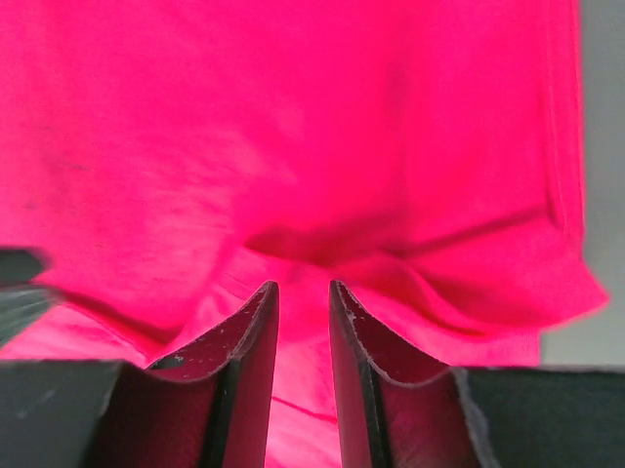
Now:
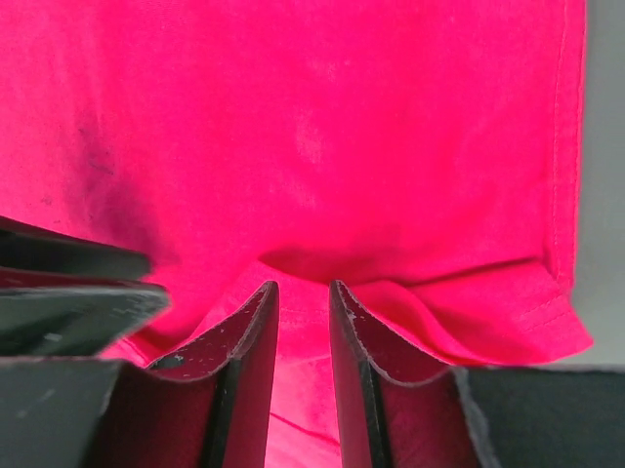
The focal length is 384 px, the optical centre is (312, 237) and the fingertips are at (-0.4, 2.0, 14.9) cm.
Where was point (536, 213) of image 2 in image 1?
[536, 160]
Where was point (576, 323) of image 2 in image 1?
[588, 281]
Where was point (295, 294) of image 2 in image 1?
[285, 278]
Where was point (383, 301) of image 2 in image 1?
[378, 277]
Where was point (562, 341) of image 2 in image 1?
[574, 301]
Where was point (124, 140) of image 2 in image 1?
[93, 135]
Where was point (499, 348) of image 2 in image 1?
[504, 314]
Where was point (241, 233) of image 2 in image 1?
[223, 218]
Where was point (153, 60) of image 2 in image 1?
[111, 42]
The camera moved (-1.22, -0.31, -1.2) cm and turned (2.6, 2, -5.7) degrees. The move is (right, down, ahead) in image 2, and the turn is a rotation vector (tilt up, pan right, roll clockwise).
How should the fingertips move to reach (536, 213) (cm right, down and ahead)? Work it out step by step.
Match in image 1: (536, 160)
Lens distortion: small
Without the rotation = (536, 160) rotated by (-2.6, -2, 5.7) degrees = (522, 201)
Disparity in x = 522 − 536 = -14 px
Pixels from centre = 522 − 312 = 210 px
Depth = (focal length × move right − pixels from centre × move ahead) ÷ disparity = (384 × (-1.22) − 210 × (-1.2)) ÷ (-14) = (-468.48 − (-252)) ÷ (-14) = -216.48 ÷ (-14) = 15.5 cm
Right of the camera = (x − centre x) × depth ÷ focal length = (536 − 312) × 15.5 ÷ 384 = 9.0 cm
Down from the camera = (y − centre y) × depth ÷ focal length = (213 − 237) × 15.5 ÷ 384 = -1.0 cm
From the fingertips = (right, down, depth) − fingertips = (9.0, -1.0, 15.5) − (-0.4, 2.0, 14.9) = (9.4, -3.0, 0.6) cm
Would the fingertips close on that exact spot? no
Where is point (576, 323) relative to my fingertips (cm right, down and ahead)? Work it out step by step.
Match in image 1: (588, 281)
Lens distortion: small
Without the rotation = (588, 281) rotated by (-2.6, -2, 5.7) degrees = (564, 324)
Disparity in x = 564 − 576 = -12 px
Pixels from centre = 564 − 312 = 252 px
Depth = (focal length × move right − pixels from centre × move ahead) ÷ disparity = (384 × (-1.22) − 252 × (-1.2)) ÷ (-12) = (-468.48 − (-302.4)) ÷ (-12) = -166.08 ÷ (-12) = 13.8 cm
Right of the camera ≈ 9.6 cm
Down from the camera ≈ 3.2 cm
From the fingertips = (right, down, depth) − fingertips = (9.6, 3.2, 13.8) − (-0.4, 2.0, 14.9) = (10.0, 1.2, -1.1) cm
Would the fingertips close on that exact spot? no
